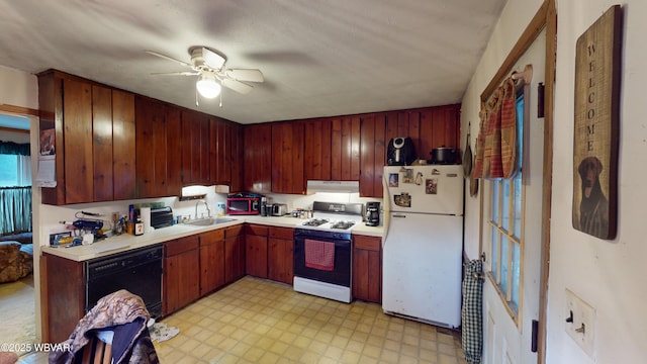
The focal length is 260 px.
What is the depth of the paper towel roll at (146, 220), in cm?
284.3
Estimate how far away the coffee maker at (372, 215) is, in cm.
324.8
